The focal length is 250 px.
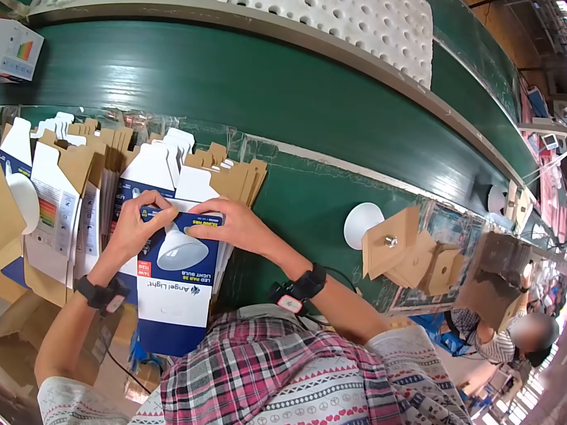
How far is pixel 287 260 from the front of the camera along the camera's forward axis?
359mm

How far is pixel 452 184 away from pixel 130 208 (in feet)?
2.89

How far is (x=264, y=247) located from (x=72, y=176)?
0.34 metres

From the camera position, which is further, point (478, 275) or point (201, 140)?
point (478, 275)

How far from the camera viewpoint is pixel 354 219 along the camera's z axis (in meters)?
0.57

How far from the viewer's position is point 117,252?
0.962ft

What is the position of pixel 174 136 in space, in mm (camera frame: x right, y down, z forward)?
(-202, -144, 426)

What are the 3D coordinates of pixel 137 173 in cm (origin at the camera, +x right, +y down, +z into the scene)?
(-26.8, -7.3, 40.5)

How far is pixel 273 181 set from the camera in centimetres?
51.9

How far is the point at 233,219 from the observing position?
357 millimetres

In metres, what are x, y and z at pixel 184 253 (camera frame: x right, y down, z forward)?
(-0.145, 0.061, 0.347)

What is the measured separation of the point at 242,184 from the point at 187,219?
6.07 inches

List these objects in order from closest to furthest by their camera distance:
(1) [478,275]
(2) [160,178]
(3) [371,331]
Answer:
(3) [371,331] < (2) [160,178] < (1) [478,275]

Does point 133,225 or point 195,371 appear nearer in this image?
point 195,371

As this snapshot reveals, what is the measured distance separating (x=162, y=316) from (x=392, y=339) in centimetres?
35.6

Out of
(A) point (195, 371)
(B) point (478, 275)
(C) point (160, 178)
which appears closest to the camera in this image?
(A) point (195, 371)

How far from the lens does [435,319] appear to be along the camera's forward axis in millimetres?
1270

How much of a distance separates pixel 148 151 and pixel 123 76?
0.18 meters

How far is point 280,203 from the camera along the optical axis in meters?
0.53

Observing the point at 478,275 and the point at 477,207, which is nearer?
the point at 477,207

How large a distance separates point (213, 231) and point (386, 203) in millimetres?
455

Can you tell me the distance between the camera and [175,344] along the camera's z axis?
0.38 m

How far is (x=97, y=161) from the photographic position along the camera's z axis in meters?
0.32
